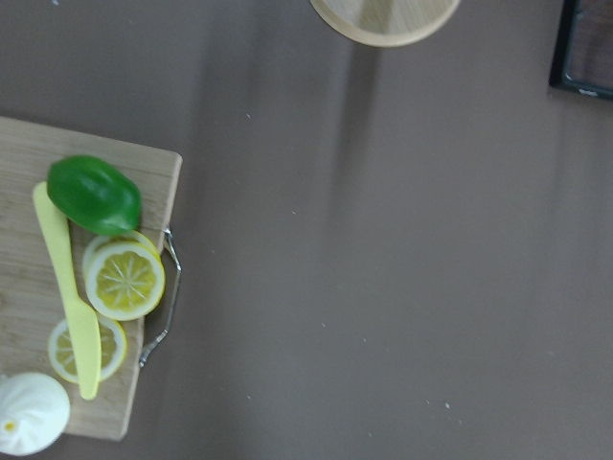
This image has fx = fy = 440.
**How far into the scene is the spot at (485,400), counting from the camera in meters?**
Approx. 0.398 m

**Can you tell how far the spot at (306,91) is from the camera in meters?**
Approx. 0.378 m

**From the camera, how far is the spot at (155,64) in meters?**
Approx. 0.366 m

